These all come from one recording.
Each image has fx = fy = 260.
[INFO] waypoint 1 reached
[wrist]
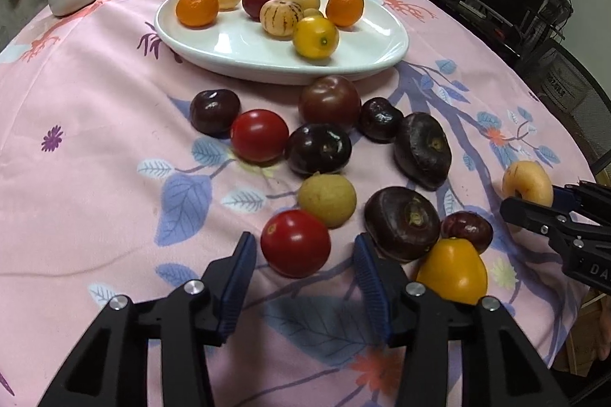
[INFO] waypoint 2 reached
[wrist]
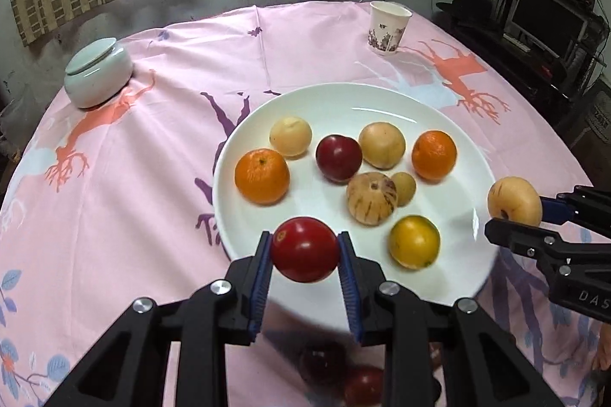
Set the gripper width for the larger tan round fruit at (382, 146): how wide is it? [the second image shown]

0.045 meters.

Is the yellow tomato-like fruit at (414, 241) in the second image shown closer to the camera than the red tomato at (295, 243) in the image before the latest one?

No.

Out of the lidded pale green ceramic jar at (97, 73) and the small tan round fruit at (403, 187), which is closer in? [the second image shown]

The small tan round fruit.

